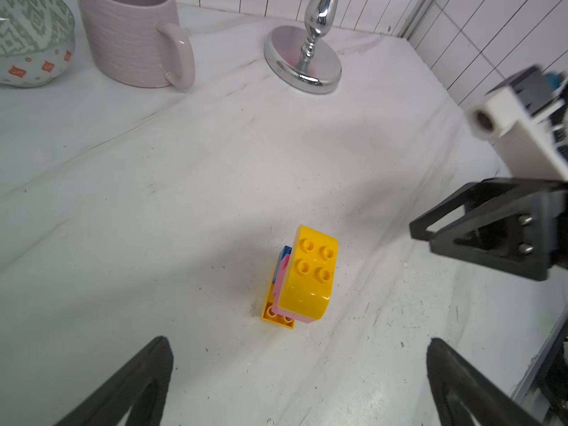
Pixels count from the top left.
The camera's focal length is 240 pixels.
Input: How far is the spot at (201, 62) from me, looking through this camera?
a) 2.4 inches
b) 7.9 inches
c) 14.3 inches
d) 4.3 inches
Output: c)
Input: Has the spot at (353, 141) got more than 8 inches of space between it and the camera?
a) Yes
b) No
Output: a)
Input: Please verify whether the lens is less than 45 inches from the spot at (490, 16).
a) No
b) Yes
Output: b)
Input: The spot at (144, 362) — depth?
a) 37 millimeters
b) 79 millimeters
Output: b)
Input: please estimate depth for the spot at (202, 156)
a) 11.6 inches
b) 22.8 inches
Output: a)
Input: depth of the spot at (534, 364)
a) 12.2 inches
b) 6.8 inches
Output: a)
